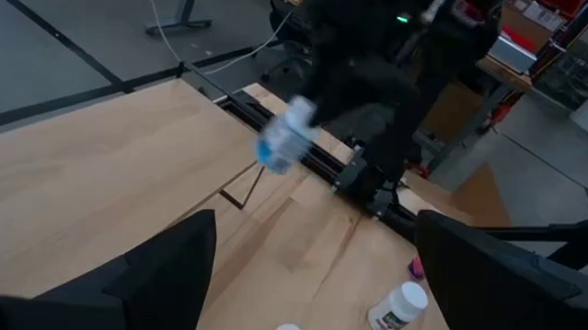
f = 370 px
What's the real length of the white bottle at 404,303, longest dimension (cm)? 10.0 centimetres
Looking at this photo, what's the depth of the white bottle at 404,303 (cm)? 53.2 centimetres
